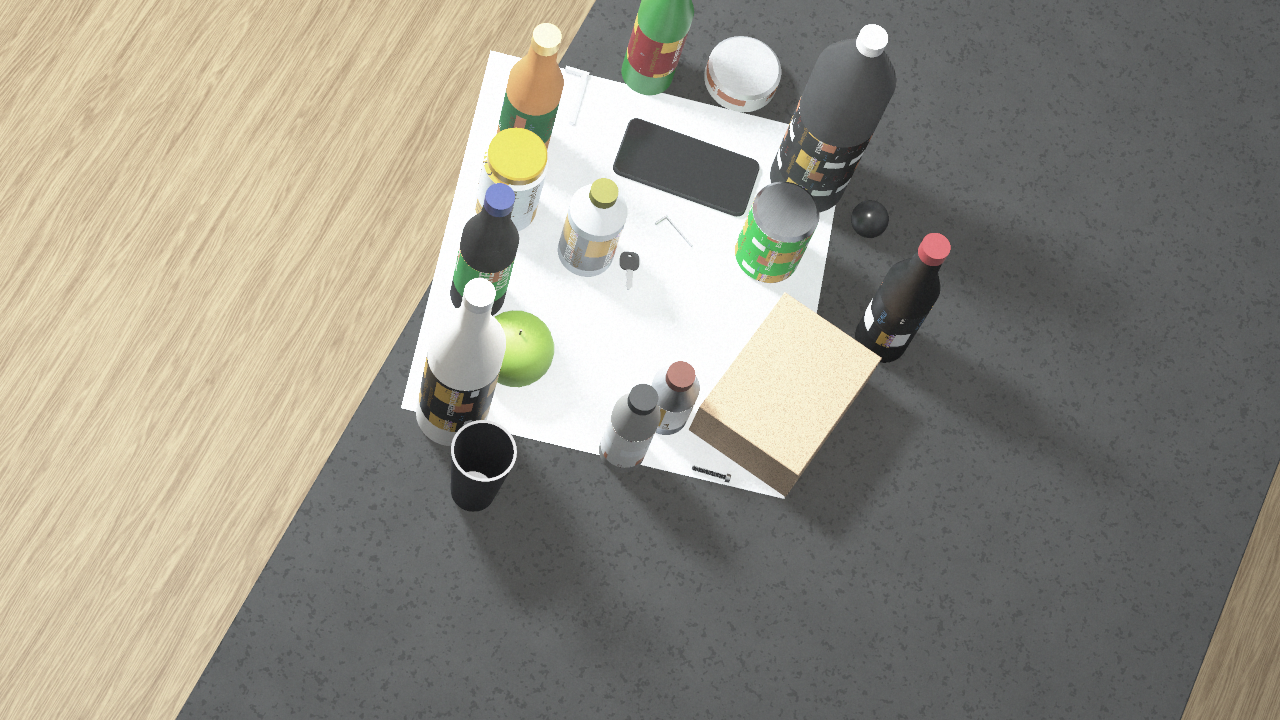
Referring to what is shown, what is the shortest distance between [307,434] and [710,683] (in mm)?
1125

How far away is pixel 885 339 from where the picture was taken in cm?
270.2

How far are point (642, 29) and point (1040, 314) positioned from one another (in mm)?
553

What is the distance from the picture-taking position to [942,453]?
8.925 ft

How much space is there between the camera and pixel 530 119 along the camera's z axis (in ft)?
8.810

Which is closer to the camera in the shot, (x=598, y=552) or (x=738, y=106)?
(x=598, y=552)

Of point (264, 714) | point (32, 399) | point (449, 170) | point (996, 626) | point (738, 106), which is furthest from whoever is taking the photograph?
point (449, 170)

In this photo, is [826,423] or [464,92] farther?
[464,92]

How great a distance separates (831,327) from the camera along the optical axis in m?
2.686

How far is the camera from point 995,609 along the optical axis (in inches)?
104.54

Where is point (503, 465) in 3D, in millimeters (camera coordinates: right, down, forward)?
(-141, 109, 2564)

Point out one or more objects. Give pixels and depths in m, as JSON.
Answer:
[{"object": "bottle", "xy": [592, 228], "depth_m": 2.642}]

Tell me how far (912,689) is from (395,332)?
1.257m

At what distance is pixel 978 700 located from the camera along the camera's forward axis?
102.77 inches

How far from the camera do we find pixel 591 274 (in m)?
2.733

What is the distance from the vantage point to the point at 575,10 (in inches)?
152.95

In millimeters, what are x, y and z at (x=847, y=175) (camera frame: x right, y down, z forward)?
(230, -204, 2752)

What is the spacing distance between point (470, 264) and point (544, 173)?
14.3 cm
